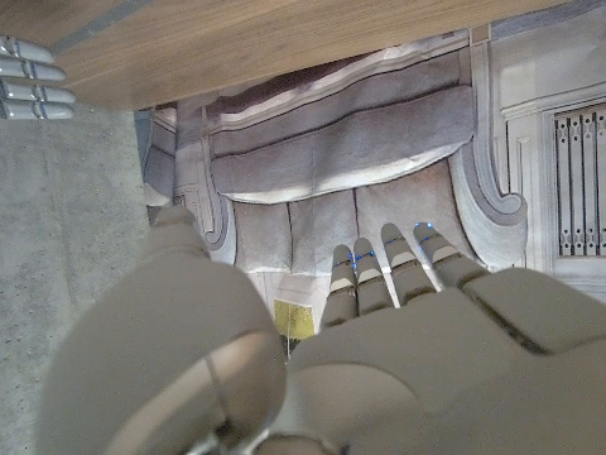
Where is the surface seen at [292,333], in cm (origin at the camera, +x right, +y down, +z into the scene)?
(-2.0, 21.4, 61.8)

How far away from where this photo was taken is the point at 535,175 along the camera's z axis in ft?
1.213

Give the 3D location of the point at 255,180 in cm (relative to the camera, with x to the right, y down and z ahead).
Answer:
(-10.5, -10.0, 67.0)

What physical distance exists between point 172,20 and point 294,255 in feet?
1.350

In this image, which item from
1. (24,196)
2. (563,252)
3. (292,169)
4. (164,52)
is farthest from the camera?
(24,196)

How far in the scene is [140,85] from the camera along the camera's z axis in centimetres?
60.8

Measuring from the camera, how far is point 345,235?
0.517 m

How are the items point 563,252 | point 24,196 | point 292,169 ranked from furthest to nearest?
point 24,196 > point 292,169 > point 563,252

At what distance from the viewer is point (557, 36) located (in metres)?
0.344

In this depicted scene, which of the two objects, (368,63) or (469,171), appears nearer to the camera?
(469,171)

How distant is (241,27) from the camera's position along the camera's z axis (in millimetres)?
392

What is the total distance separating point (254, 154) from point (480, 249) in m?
0.494

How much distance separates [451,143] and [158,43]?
454 millimetres

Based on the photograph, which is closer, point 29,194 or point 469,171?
point 469,171

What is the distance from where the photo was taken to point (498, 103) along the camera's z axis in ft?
1.259

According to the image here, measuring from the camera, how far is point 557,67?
0.347 meters

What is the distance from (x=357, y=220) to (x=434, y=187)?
0.457 feet

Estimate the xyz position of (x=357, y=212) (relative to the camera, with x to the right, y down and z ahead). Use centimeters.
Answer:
(10.2, -2.4, 50.0)

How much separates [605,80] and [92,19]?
0.642m

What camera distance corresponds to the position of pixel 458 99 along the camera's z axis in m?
0.405

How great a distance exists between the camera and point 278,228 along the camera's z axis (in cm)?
65.9

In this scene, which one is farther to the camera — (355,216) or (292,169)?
(292,169)

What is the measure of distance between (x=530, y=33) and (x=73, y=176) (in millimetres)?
956
